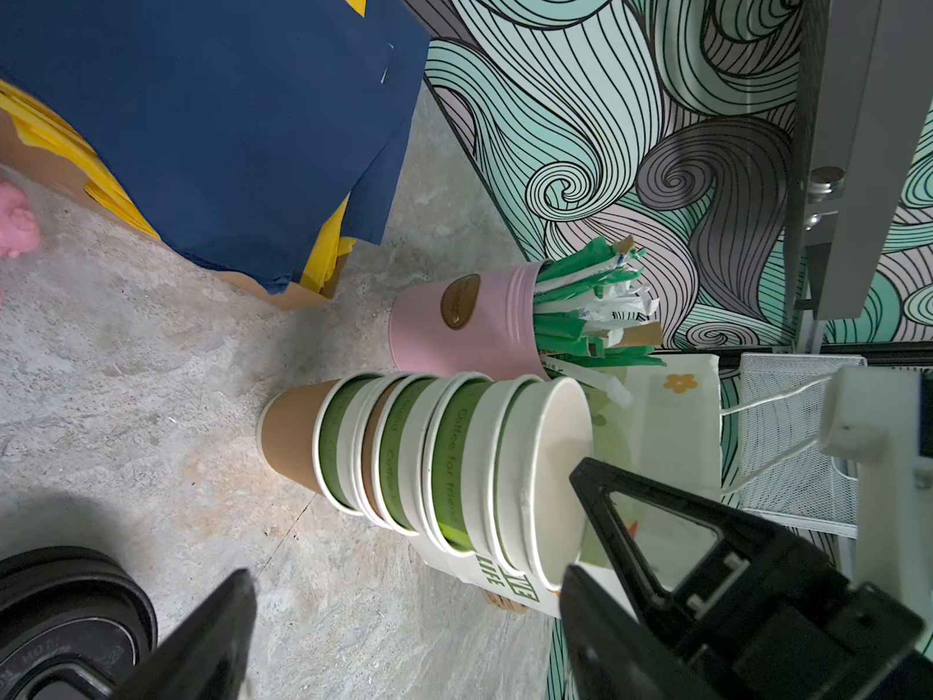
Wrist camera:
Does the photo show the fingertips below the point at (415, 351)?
yes
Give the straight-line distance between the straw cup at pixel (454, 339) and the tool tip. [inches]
11.0
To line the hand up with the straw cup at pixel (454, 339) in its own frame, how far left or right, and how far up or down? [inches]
right 1.8; down 2.3
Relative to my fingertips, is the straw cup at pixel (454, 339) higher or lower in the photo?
higher
